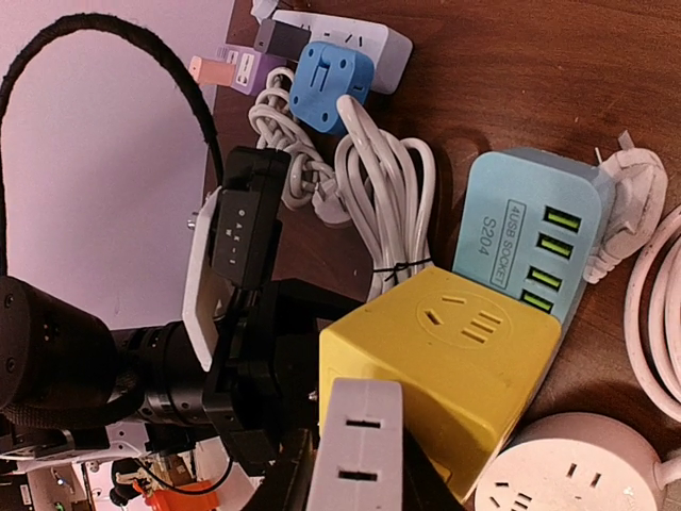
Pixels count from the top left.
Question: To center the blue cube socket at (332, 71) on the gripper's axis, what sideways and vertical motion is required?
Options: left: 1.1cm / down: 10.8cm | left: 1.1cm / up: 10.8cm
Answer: left: 1.1cm / up: 10.8cm

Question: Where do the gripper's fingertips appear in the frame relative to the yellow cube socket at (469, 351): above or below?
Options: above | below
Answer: below

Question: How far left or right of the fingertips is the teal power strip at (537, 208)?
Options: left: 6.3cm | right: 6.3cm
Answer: right: 6.3cm

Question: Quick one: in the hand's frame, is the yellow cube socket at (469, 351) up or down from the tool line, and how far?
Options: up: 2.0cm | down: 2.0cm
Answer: up: 2.0cm

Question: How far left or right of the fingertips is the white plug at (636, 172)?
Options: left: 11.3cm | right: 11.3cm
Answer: right: 11.3cm

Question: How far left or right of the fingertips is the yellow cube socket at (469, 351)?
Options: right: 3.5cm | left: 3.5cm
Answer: right: 3.5cm

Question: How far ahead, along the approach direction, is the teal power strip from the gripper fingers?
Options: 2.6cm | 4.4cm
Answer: 4.4cm

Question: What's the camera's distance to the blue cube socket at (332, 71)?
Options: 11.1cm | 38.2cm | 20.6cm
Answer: 20.6cm

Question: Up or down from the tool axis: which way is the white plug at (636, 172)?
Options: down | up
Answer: up

